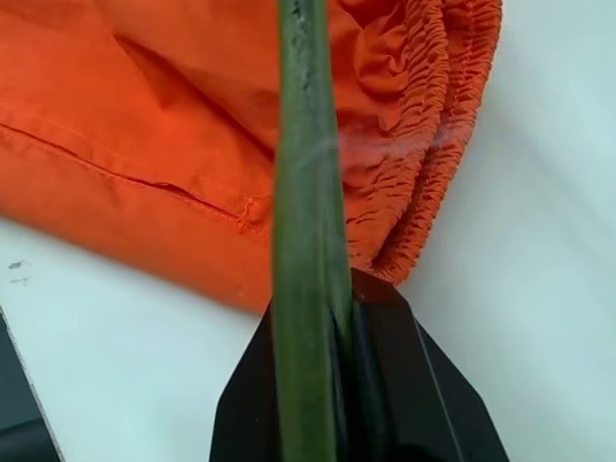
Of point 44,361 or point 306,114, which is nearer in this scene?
point 306,114

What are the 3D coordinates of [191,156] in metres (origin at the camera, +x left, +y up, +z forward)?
(0.036, 0.023, 0.162)

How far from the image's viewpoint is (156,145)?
0.535 feet

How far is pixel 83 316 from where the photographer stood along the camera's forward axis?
0.165 metres

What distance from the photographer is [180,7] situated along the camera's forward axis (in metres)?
0.167

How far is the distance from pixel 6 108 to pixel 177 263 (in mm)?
76

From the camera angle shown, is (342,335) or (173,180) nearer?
(342,335)

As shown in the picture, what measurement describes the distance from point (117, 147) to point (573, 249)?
150 mm

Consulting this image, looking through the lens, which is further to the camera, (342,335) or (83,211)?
(83,211)

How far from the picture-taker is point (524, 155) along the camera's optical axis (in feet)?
0.599

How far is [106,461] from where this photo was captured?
15.2 cm

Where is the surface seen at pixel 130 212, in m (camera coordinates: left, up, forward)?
(0.055, 0.006, 0.160)

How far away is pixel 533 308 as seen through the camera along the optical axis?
170 millimetres

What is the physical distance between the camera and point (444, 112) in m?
0.155

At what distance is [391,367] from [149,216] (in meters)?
0.113

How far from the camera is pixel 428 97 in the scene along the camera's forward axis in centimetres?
15.2

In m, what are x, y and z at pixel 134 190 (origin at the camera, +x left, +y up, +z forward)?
(0.053, 0.013, 0.160)

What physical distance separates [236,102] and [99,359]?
0.090 m

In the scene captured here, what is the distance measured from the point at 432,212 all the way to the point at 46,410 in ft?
0.423

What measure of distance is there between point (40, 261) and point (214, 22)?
96 millimetres

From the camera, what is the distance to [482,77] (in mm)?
156
